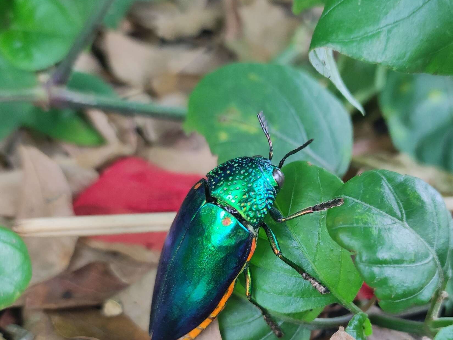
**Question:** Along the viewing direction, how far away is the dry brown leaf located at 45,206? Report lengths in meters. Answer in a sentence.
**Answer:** The depth of the dry brown leaf located at 45,206 is 0.127 meters.

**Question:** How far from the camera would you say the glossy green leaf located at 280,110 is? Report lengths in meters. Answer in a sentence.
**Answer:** Measured from the camera, the glossy green leaf located at 280,110 is 0.123 meters away.

